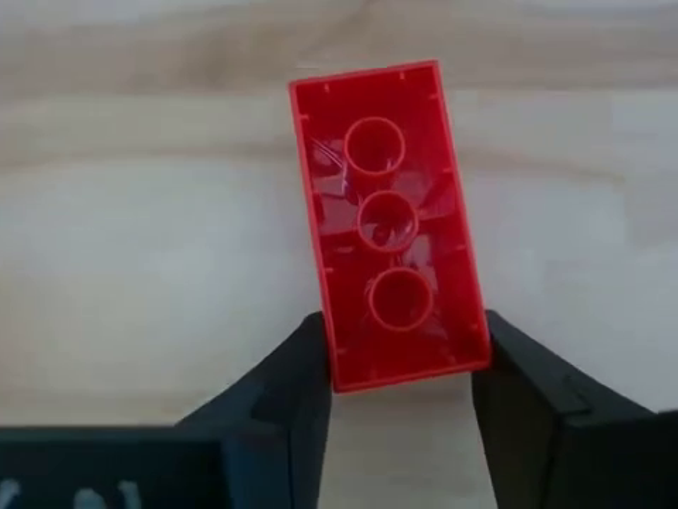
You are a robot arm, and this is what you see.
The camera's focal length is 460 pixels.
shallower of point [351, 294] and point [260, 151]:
point [351, 294]
